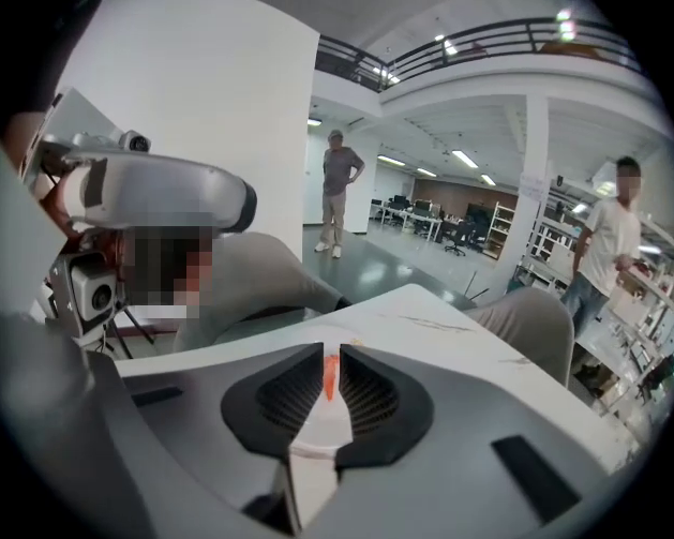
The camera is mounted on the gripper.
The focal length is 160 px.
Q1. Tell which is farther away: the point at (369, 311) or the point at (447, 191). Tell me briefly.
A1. The farther one is the point at (447, 191).

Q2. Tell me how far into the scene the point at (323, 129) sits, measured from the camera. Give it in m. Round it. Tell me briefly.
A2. Estimated at 2.9 m.

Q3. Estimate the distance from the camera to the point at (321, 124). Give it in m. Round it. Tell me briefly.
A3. Roughly 2.9 m from the viewpoint.

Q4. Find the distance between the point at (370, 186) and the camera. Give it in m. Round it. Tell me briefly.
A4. 4.2 m from the camera.

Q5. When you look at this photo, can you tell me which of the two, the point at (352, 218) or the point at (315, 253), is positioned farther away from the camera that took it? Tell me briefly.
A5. My answer is the point at (352, 218).

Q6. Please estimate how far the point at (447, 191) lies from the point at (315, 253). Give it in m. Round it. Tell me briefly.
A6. ~6.2 m

